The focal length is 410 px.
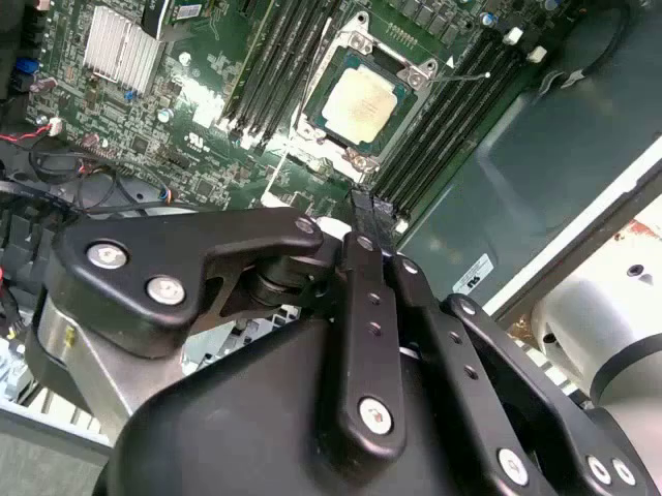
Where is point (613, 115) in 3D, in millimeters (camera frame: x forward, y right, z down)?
(191, 134, -62)

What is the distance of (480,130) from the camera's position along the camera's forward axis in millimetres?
298

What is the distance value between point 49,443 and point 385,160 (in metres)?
0.307

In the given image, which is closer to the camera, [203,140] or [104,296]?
[104,296]

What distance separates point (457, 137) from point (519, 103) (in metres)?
0.046

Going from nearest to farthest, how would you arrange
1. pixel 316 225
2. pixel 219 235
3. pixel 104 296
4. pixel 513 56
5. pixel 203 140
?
pixel 104 296 < pixel 219 235 < pixel 316 225 < pixel 513 56 < pixel 203 140

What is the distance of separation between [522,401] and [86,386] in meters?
0.093

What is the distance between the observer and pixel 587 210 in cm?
16.8

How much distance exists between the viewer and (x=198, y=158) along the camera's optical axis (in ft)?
1.060

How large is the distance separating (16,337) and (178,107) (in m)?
0.199

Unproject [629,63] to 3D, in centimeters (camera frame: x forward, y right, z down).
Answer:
(20.0, 14.8, -9.0)

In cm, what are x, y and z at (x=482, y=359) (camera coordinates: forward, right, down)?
(10.7, 4.0, 3.0)

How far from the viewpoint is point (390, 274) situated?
0.411 ft

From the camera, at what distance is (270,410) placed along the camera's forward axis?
63mm

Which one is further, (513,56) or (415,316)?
(513,56)

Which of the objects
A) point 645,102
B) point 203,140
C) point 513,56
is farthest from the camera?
point 203,140

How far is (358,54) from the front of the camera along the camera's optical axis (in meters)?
0.274

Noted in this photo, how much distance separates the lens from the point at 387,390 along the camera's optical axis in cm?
6.8

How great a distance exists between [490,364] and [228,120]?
247mm

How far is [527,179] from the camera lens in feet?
0.766

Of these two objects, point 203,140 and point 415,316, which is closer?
point 415,316

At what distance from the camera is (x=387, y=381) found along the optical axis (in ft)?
0.228
